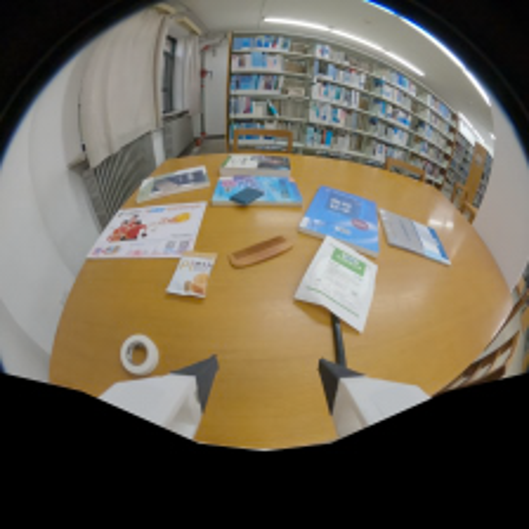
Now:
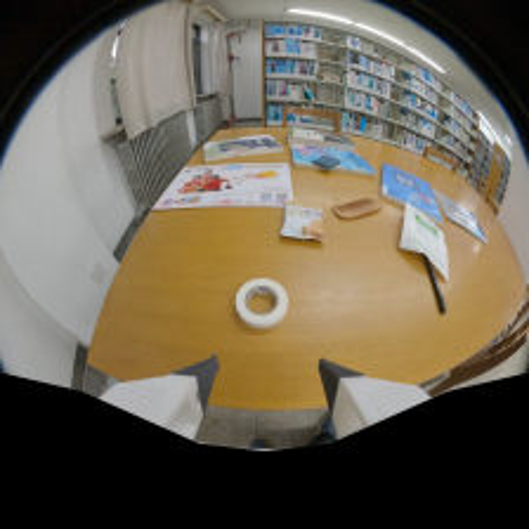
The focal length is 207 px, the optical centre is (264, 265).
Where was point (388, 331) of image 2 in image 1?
[251, 394]
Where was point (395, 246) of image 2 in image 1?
[291, 297]
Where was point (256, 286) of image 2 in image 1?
[135, 341]
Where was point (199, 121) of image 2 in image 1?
[167, 141]
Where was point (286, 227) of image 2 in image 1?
[172, 283]
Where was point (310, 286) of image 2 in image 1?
[180, 344]
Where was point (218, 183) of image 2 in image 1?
[137, 229]
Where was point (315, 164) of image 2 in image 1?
[232, 200]
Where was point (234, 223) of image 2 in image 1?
[137, 276]
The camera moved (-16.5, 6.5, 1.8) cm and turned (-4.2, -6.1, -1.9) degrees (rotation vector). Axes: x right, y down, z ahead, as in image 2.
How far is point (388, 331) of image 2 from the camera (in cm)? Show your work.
Same point in image 1: (251, 394)
Lens distortion: too large to triangulate
Depth ~ 23.2 cm
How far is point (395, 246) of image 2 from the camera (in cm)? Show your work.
Same point in image 1: (291, 297)
Lens distortion: too large to triangulate
Depth ~ 33.3 cm
